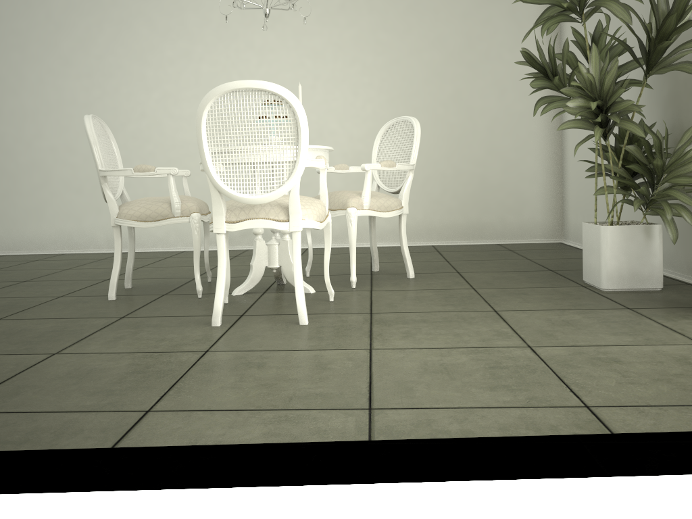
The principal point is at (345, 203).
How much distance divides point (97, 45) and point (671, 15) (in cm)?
505

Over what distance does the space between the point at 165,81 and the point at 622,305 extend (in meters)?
4.60

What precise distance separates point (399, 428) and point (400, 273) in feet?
8.37

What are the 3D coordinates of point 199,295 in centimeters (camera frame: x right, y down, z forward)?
(-82, 52, 333)

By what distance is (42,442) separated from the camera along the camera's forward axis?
1.47 metres

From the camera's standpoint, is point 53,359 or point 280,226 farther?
point 280,226

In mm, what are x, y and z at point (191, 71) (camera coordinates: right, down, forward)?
(-1505, -1284, 5814)

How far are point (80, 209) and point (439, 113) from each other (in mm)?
3647

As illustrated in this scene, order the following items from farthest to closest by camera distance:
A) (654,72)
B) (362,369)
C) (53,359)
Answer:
(654,72) > (53,359) > (362,369)

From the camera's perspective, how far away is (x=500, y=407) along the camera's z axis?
1619 mm

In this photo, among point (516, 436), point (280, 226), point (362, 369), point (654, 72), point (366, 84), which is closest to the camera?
point (516, 436)

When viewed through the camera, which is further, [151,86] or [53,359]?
[151,86]

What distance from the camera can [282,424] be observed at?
1544 millimetres

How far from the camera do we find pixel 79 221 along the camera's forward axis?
5.91 meters

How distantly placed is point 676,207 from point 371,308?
1698mm

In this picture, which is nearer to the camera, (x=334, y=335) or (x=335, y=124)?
(x=334, y=335)

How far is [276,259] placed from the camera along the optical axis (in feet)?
11.3

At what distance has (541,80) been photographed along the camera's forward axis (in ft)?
10.9

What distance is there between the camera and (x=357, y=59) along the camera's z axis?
5.74 metres

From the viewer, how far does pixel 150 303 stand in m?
3.23

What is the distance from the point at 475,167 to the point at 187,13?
3.16 m

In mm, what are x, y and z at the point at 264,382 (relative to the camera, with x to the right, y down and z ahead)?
(-255, 564, 1871)

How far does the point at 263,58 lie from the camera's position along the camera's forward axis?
5.78m
